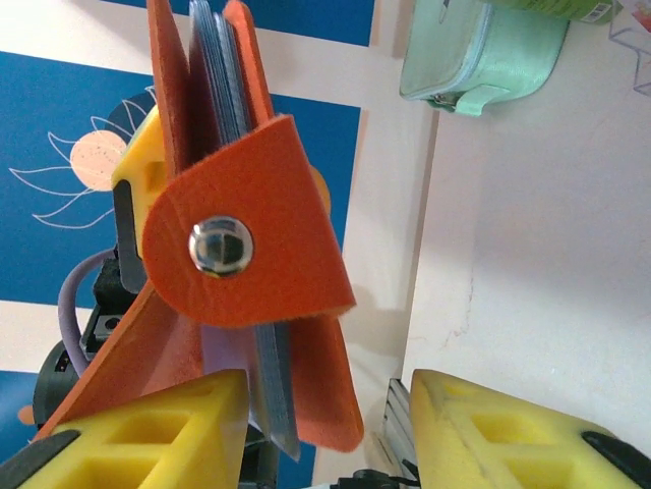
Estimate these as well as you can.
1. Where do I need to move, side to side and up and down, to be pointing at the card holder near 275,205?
The sideways and vertical offset from the gripper's axis to the card holder near 275,205 is 9 mm to the left and 48 mm up.
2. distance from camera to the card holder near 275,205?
In this image, the depth of the card holder near 275,205 is roughly 66 mm.
